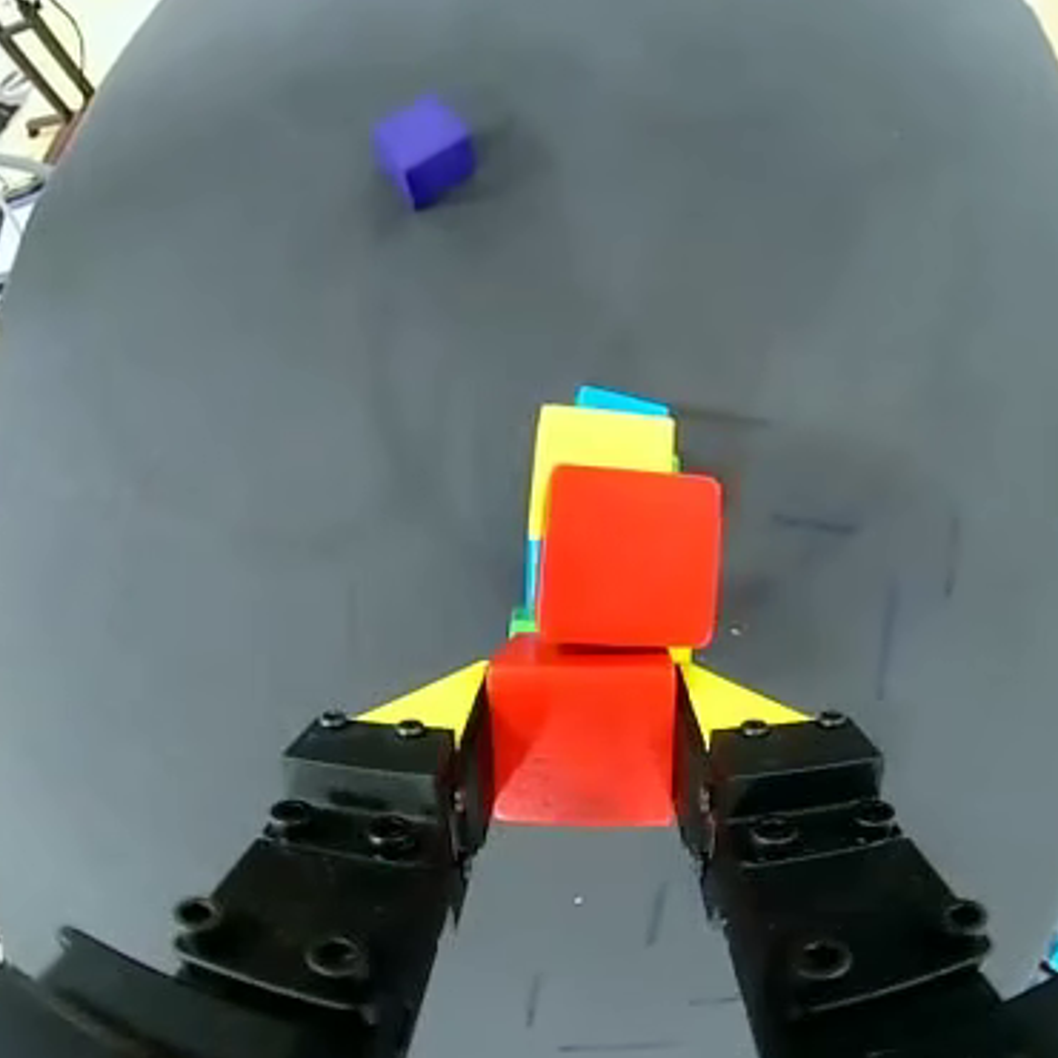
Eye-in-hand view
For a viewer looking at a mirror reflection of this photo, which item sits on the right-hand side, the small red plastic cube at (633, 536) or the purple cube at (424, 141)? The purple cube
To pass between the purple cube at (424, 141) and the small red plastic cube at (633, 536) without going around either, which side of the purple cube at (424, 141) should the fingers skim past, right or left? Right
If the camera's near clipping plane were pushed steadily outward, which of the purple cube at (424, 141) or the yellow cube at (576, 436) would get clipped first? The yellow cube
